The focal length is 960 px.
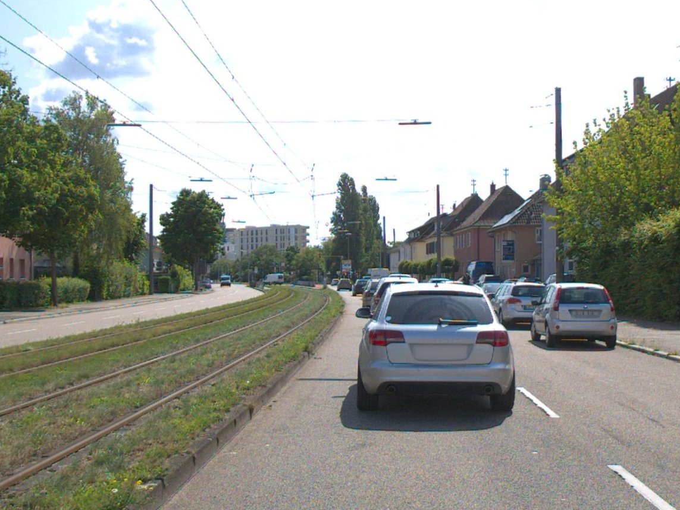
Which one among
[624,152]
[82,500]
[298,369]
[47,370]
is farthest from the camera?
[624,152]

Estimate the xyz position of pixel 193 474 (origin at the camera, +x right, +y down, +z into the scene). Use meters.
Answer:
(-1.12, 1.61, 7.47)

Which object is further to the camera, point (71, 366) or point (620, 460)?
point (71, 366)

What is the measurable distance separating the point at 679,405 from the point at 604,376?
11.7 ft

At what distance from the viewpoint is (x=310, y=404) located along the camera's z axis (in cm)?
1191

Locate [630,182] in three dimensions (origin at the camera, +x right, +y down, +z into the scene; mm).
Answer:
(11995, -2839, 39036)

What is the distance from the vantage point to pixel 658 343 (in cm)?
2234

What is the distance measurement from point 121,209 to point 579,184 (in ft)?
151

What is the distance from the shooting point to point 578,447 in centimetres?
873

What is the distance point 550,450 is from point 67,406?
538cm

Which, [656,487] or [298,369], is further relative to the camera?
[298,369]

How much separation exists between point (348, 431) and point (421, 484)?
2.62 metres

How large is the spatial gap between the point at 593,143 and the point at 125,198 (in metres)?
43.7

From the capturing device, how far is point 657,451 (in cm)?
856

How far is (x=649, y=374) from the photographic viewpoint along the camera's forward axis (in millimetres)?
15679

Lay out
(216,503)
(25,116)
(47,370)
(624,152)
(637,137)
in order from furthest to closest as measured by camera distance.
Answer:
(25,116), (624,152), (637,137), (47,370), (216,503)

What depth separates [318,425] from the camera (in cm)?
1027

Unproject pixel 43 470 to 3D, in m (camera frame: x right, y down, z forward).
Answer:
(-2.14, 1.49, 7.13)

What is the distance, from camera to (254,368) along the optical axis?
14969mm

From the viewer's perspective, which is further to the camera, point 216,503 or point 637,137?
point 637,137

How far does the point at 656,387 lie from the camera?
13747mm

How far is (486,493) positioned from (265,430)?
3.47 metres

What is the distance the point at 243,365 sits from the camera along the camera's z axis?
1563 centimetres
